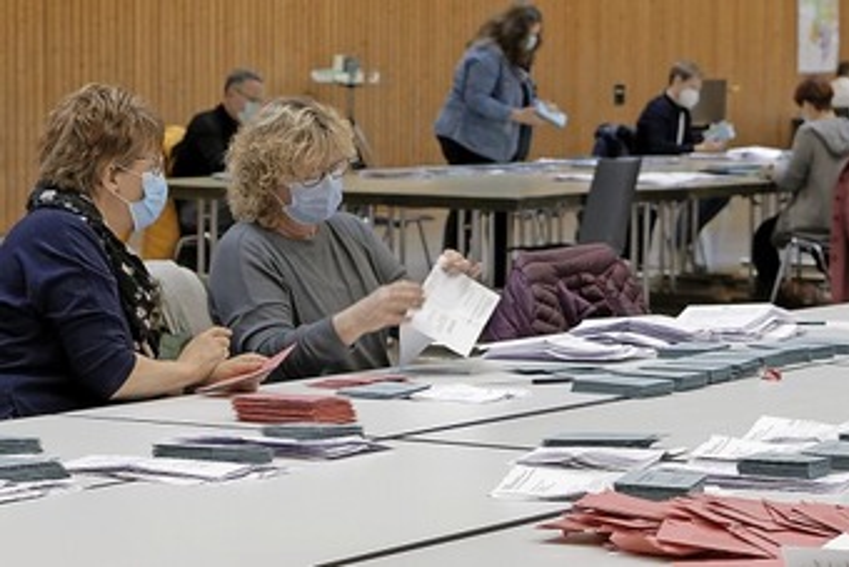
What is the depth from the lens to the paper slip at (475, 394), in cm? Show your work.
Edges: (420, 390), (521, 397)
Actual size across the view: about 16.9 cm
Size in the image = sqrt((521 - 420)^2 + (397 - 390)^2) = 101 px
Focal length: about 2660 px
Distance = focal length * actual size / size in the image = 2660 * 16.9 / 101 = 445.1 cm
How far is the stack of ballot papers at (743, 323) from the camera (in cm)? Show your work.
Edges: (674, 319), (796, 319)
Actual size across the view: about 24.7 cm
Size in the image = 796 - 674 = 122 px
Distance = focal length * actual size / size in the image = 2660 * 24.7 / 122 = 538.5 cm
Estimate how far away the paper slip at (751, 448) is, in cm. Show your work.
Edges: (694, 448), (801, 448)
Actual size across the view: about 14.8 cm
Size in the image = 801 - 694 = 107 px
Distance = focal length * actual size / size in the image = 2660 * 14.8 / 107 = 367.9 cm
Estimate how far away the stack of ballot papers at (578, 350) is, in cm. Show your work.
Edges: (485, 346), (651, 351)
Actual size across the view: about 31.2 cm
Size in the image = sqrt((651 - 485)^2 + (351 - 346)^2) = 166 px
Distance = focal length * actual size / size in the image = 2660 * 31.2 / 166 = 500.0 cm
